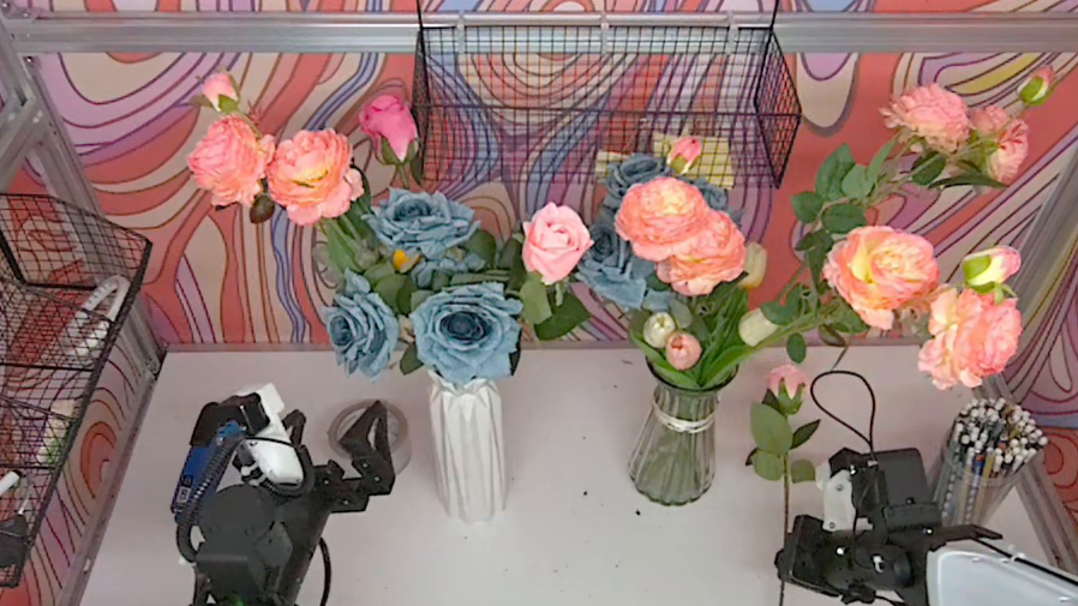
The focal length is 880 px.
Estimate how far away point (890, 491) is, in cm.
76.0
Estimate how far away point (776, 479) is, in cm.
100.7
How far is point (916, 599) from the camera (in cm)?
69.6
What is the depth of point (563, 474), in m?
1.087
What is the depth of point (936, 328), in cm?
60.0
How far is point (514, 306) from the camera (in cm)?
74.5
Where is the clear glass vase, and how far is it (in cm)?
(674, 459), 102.0 cm
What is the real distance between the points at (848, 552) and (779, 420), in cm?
24.9
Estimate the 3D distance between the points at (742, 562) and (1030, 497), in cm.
39.2
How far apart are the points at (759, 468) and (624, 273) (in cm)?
34.1
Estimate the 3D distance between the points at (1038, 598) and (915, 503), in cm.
19.6
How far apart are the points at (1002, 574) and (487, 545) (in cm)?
57.2
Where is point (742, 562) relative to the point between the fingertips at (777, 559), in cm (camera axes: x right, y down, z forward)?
-2.6, 1.0, 5.2
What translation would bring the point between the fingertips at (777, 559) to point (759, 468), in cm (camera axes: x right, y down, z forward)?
-0.8, -9.8, 4.8
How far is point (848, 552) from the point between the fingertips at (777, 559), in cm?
15.4
